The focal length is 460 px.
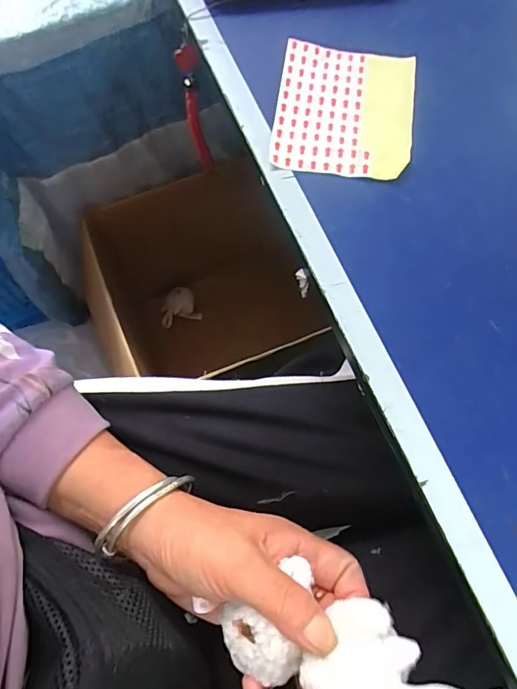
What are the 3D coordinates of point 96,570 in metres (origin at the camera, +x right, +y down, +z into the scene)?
(-0.099, 0.139, 0.280)

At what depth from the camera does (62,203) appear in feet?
1.887

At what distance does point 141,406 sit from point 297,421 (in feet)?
0.418

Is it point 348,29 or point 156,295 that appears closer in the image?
point 348,29

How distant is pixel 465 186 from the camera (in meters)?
0.322

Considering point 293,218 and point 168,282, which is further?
point 168,282

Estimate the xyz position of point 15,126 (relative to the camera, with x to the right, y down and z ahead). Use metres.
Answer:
(-0.253, -0.226, 0.474)

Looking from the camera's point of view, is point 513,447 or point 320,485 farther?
point 320,485

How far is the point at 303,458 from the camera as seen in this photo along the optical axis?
336 mm

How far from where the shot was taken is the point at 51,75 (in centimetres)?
43.1

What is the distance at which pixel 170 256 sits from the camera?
2.515ft

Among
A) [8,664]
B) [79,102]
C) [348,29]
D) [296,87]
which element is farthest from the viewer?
[79,102]

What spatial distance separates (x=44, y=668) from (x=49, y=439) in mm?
118

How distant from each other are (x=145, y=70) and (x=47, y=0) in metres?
0.100

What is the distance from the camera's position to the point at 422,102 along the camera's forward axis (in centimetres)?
35.0

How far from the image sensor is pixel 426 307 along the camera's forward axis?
287mm

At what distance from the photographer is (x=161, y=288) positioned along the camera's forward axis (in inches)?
31.82

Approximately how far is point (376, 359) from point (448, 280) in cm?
7.3

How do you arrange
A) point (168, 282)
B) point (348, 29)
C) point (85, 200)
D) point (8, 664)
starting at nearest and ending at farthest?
1. point (8, 664)
2. point (348, 29)
3. point (85, 200)
4. point (168, 282)

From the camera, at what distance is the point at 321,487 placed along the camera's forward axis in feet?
1.107

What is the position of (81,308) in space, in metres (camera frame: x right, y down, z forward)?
(-0.284, -0.058, 0.733)

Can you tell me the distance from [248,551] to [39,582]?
0.394ft

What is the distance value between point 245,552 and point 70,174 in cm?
49.3
